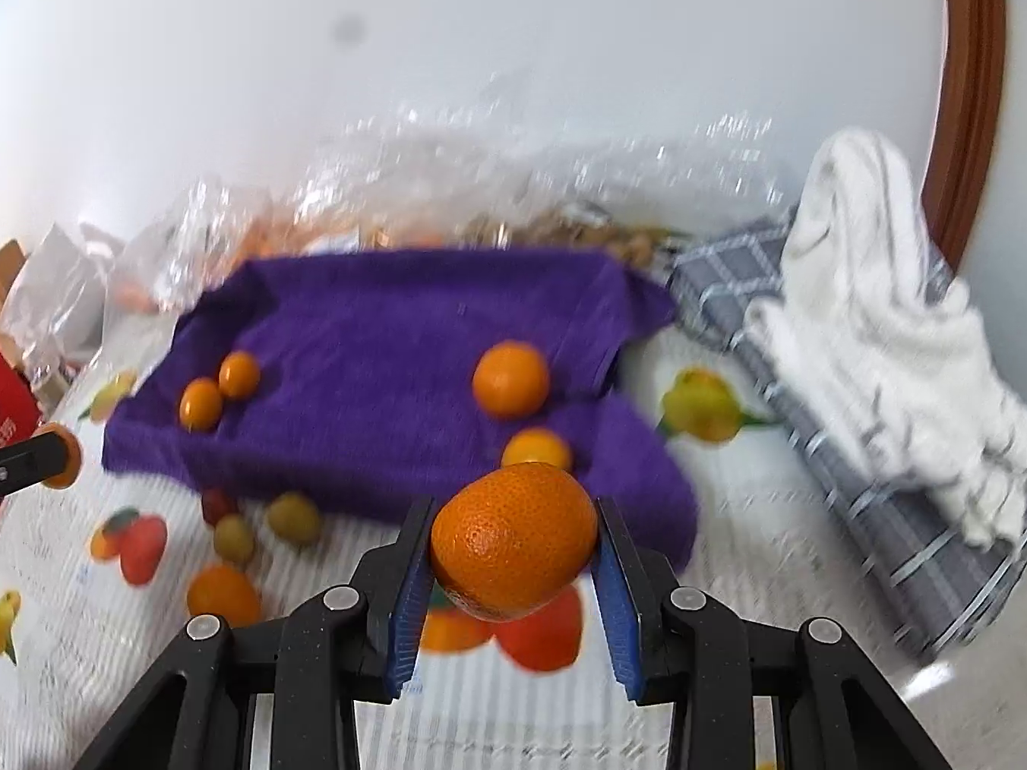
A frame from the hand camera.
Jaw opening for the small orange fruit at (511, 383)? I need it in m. Probably around 0.042 m.
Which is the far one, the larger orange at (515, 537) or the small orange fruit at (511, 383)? The small orange fruit is further.
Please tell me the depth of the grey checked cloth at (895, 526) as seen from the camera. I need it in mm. The camera is 167 mm from the grey checked cloth at (895, 526).
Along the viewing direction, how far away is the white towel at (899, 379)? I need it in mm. The depth is 184 mm.
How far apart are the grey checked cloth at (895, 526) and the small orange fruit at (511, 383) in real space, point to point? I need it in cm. 21.7 cm or so.
